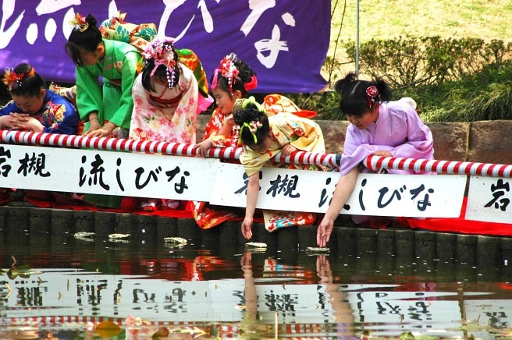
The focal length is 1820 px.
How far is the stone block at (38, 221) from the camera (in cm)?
1625.7
